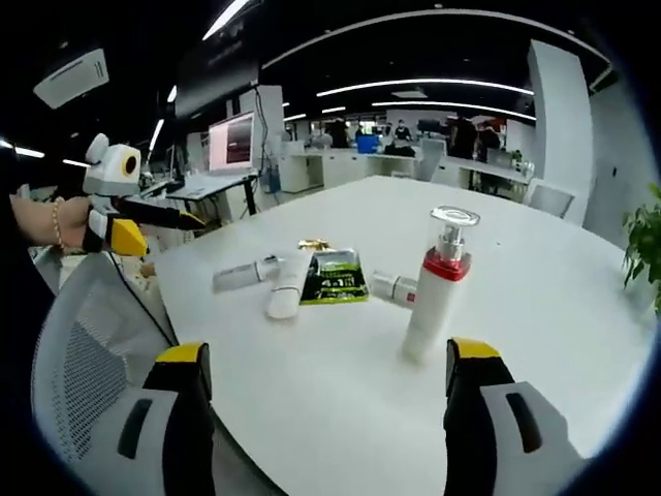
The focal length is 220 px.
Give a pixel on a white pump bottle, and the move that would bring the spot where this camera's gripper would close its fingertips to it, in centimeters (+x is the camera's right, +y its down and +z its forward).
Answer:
(437, 283), offset (7.9, -2.7, 3.4)

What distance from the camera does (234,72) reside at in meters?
0.49

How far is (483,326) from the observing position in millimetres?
235

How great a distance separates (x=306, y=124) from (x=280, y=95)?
47.95 inches

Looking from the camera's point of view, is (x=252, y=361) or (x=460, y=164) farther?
(x=460, y=164)

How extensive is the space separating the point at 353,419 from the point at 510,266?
0.42 meters

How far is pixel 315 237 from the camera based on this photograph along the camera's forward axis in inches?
20.75

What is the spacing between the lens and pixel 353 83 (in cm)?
425.5

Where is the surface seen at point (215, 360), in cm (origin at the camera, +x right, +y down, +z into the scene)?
(-14.3, 14.2, 22.7)

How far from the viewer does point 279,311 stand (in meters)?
0.29

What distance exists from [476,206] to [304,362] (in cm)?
80.9

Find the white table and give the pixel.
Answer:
(538, 257)

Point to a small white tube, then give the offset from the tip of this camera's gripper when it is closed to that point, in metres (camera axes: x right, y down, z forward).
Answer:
(391, 287), offset (0.083, 0.001, 0.178)

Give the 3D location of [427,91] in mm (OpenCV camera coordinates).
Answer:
(2697, -4255, 4322)

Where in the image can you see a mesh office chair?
(88, 352)

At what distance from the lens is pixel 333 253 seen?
0.44 metres

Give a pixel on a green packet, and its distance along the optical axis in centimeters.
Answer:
(335, 277), 37.0 centimeters

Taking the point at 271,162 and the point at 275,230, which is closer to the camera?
the point at 275,230

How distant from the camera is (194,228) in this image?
0.27m

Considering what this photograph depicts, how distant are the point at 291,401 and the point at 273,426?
35 millimetres

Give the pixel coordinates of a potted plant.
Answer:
(646, 243)

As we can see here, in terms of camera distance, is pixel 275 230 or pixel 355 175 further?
pixel 355 175

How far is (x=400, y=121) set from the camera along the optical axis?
17.322 feet
